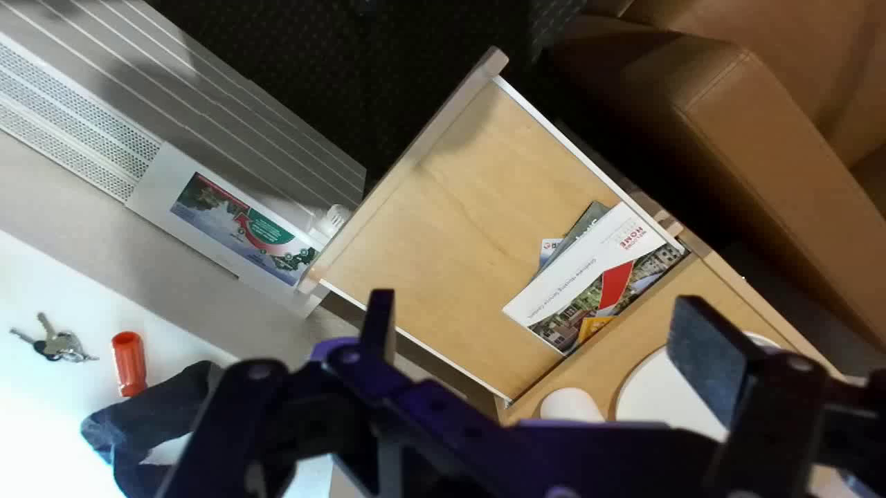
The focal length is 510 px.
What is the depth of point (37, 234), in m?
0.566
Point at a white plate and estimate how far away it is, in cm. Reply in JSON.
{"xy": [657, 397], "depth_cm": 76.6}
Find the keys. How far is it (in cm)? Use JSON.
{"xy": [59, 341], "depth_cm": 59.4}
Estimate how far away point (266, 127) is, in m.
0.929
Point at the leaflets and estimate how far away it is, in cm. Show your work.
Location: (595, 277)
Opposite edges: (533, 331), (651, 227)
Span in pixels = √((651 − 533)² + (331 − 227)²) = 157 px
Physical span ≈ 22.1 cm
Distance from the camera = focal length × physical span / span in pixels = 510 × 22.1 / 157 = 71.8 cm
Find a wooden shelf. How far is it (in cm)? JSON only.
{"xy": [443, 208], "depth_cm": 65.5}
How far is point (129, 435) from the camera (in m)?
0.617
